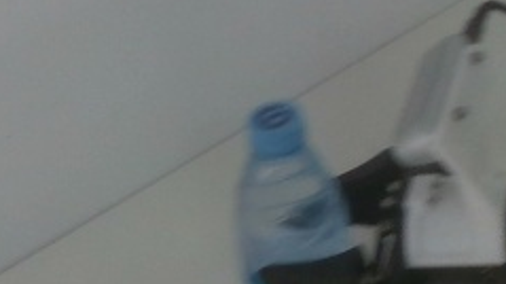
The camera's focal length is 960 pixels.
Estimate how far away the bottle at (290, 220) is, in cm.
51.5
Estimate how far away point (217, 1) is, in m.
0.708
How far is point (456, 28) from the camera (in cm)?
83.0
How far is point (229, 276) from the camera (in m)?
0.686
